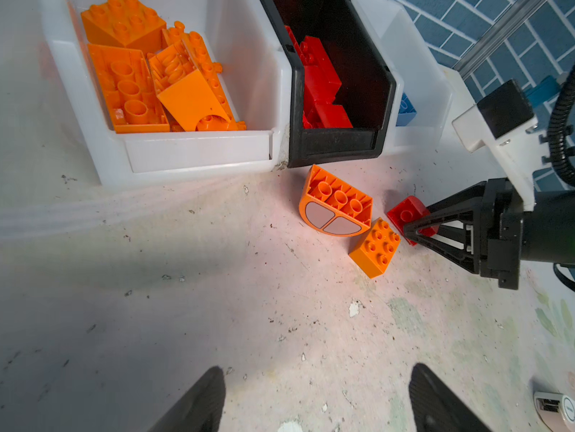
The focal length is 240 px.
Input: To push the red lego at x=409, y=210 off the farther of the photo's left and right edges, which side of it do I poke, left or right?
Output: right
Input: The red lego at x=409, y=210 never gets reached by a sideways scan starting at the image centre if the scan goes which way, left or right?
Output: left
Input: Which way should the white bin at x=136, y=159 slide to reach the nearer side edge of the photo, right or left?
Output: left
